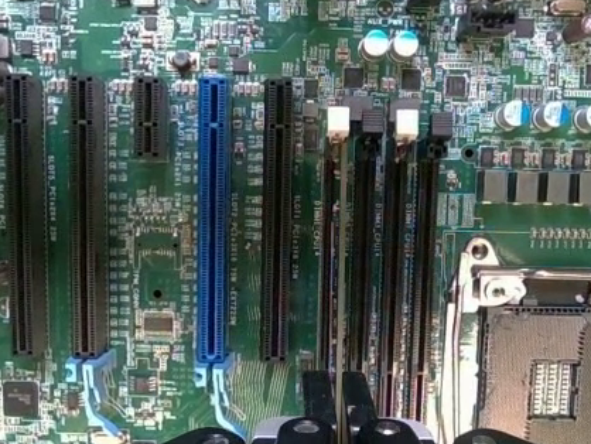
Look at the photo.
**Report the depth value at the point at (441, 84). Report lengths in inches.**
7.3

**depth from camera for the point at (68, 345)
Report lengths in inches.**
7.3

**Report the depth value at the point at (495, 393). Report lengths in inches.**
7.3

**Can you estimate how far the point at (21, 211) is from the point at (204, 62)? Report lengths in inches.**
3.0

